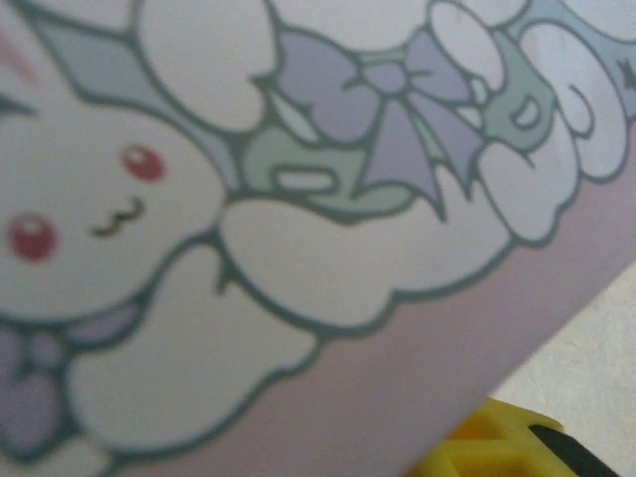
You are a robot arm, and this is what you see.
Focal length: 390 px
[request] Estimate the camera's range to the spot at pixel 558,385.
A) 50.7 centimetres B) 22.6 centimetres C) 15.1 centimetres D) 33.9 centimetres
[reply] C
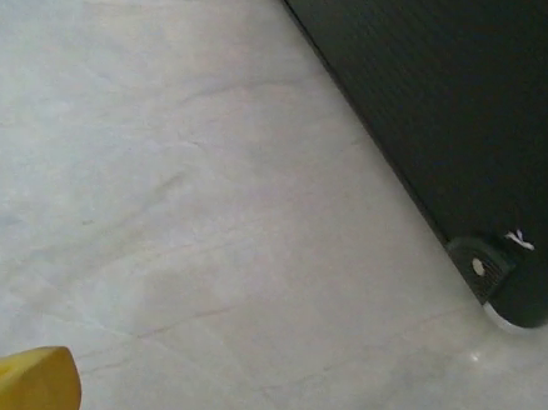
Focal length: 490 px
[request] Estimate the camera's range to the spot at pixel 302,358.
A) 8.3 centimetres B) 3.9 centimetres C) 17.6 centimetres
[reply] C
